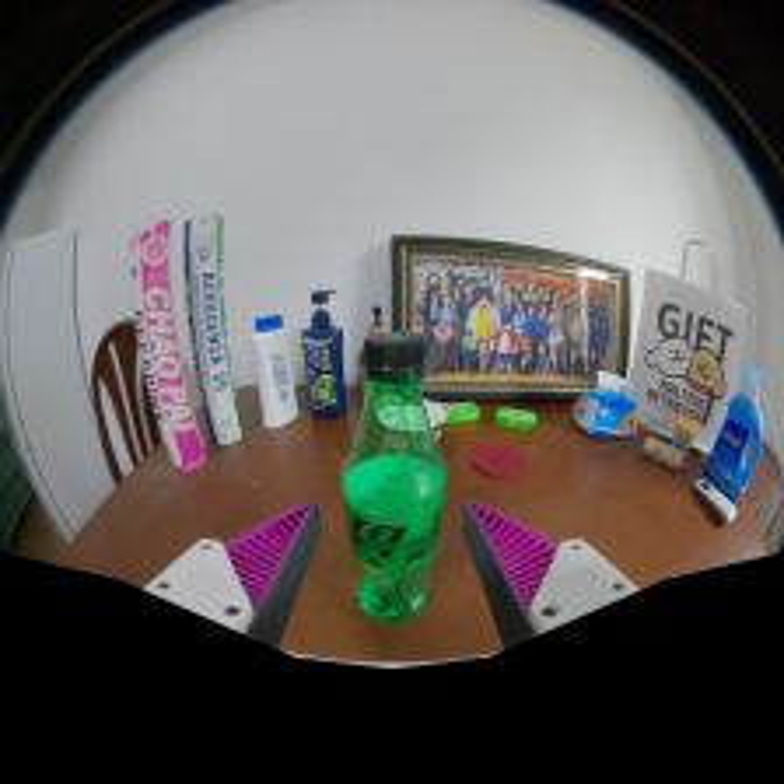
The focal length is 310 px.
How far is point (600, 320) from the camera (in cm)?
61.4
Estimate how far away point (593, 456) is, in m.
0.447
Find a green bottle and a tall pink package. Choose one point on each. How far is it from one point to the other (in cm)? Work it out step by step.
Green bottle: at (393, 474), depth ≈ 15.5 cm
Tall pink package: at (152, 313), depth ≈ 31.1 cm
Difference in the image plane ≈ 36.4 cm
Depth difference = 31.1 − 15.5 = 15.6 cm
Total distance = √(difference in the image plane² + depth difference²) = √(36.4² + 15.6²) = 39.6 cm
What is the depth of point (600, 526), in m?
0.300
